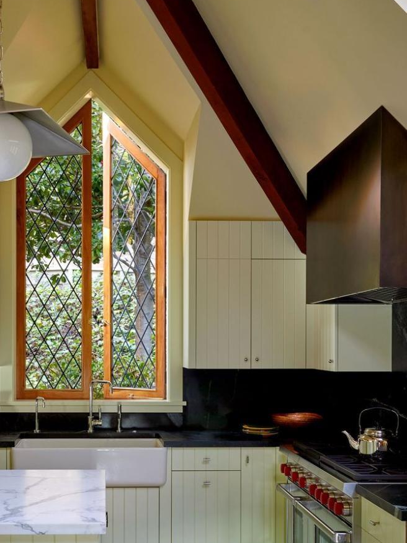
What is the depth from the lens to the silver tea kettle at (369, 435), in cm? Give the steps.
Edge pixels: (395, 408), (355, 451)
Actual span parallel to the image plane ~ 30.6 cm
Span in pixels = sqrt((395 - 355)**2 + (451 - 408)**2) = 59 px
Focal length ~ 680 px
Depth = focal length * actual span / span in pixels = 680 * 30.6 / 59 = 352.7 cm
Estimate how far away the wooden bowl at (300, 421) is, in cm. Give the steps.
Edge pixels: (272, 422), (322, 417)
Actual span parallel to the image plane ~ 33.2 cm
Span in pixels = sqrt((322 - 272)**2 + (422 - 417)**2) = 50 px
Depth = focal length * actual span / span in pixels = 680 * 33.2 / 50 = 451.5 cm
